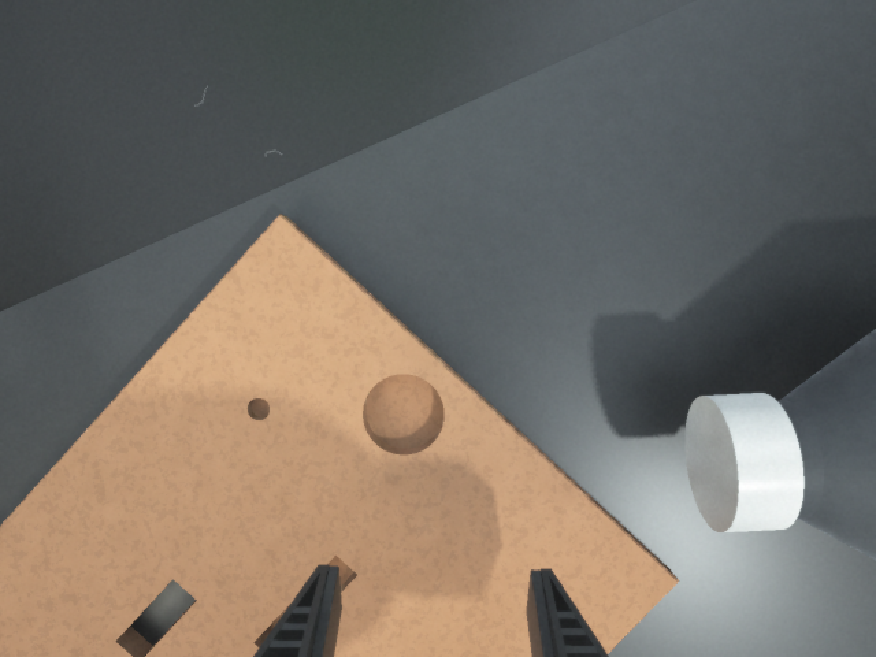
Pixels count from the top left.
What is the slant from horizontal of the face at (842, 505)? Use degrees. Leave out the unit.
40

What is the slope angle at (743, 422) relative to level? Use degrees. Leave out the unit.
48

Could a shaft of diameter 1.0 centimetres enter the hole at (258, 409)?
no

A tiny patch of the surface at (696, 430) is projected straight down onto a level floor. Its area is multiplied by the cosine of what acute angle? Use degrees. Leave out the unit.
90

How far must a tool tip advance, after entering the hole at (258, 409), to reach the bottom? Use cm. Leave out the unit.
0.4

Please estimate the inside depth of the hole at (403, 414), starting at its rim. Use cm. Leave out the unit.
0.7

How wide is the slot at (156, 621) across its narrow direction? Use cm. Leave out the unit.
0.9

